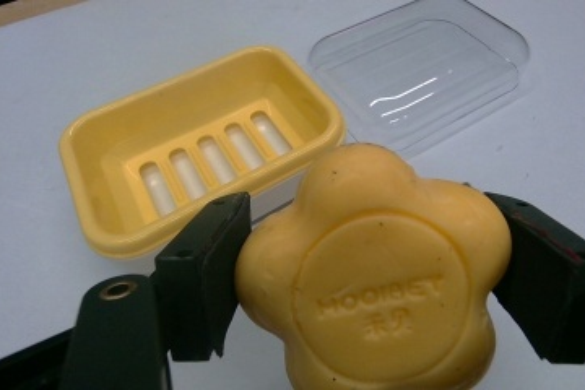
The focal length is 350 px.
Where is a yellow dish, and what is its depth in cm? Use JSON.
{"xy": [221, 132], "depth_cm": 21.0}
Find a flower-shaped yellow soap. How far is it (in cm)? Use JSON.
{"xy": [371, 265], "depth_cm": 6.5}
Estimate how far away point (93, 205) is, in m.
0.16
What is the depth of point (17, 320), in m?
0.16
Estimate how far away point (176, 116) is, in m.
0.20
